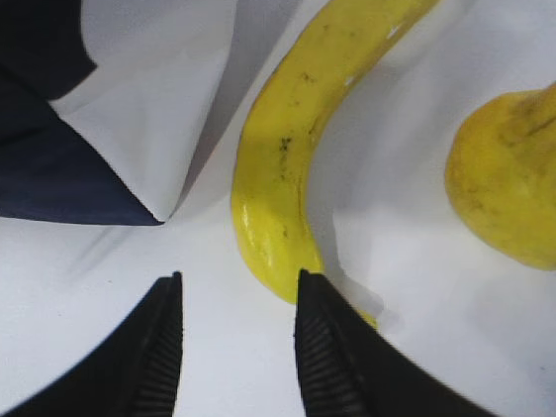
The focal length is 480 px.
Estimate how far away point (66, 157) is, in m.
0.154
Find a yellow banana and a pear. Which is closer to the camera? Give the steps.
Yellow banana: pixel (285, 154), depth ≈ 20.0 cm
Pear: pixel (507, 182), depth ≈ 17.4 cm
Depths: 17.4 < 20.0
Answer: pear
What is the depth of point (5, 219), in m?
0.247
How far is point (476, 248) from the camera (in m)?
0.223
